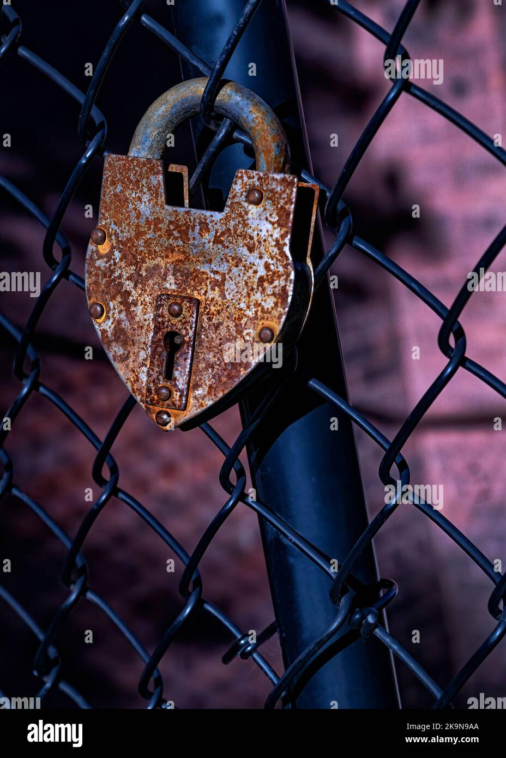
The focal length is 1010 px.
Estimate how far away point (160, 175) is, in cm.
42.4
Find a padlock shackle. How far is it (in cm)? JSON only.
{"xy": [226, 107], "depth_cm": 41.2}
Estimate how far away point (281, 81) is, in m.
0.438
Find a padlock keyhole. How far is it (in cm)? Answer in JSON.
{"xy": [171, 352], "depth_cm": 43.2}
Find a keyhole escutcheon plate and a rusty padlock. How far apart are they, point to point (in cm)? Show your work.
Keyhole escutcheon plate: at (171, 350), depth ≈ 43.2 cm
Rusty padlock: at (198, 263), depth ≈ 41.9 cm
Difference across the image ≈ 3.8 cm
Depth difference = 43.2 − 41.9 = 1.3 cm
Straight-line distance = √(difference across the image² + depth difference²) = √(3.8² + 1.3²) = 4.0 cm
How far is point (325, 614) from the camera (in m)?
0.467
